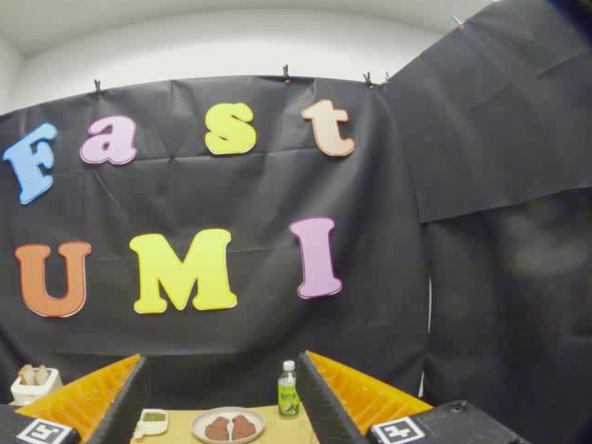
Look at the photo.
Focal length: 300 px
Checking: how far is the green bottle at (x=286, y=391) from my camera right now? No need to be exact.
Answer: 27 in
Report the depth value at the spot at (x=258, y=209). No need to be exact.
Answer: 41 in
If I drew a straight line from the spot at (x=293, y=152) to the green bottle at (x=286, y=391), how long would it be? No need to be exact.
Answer: 37 in
Distance of the spot at (x=226, y=233) relative to the spot at (x=378, y=172)? No need to be exact.
Answer: 27 in
Let me know the depth of the spot at (x=226, y=233). No need to be exact.
Answer: 39 in
What's the spatial distance between the spot at (x=258, y=209) and the spot at (x=30, y=355)? No need to be exact.
Answer: 42 in
What's the depth of the spot at (x=378, y=172) in this frame? No need to be exact.
Answer: 46 in
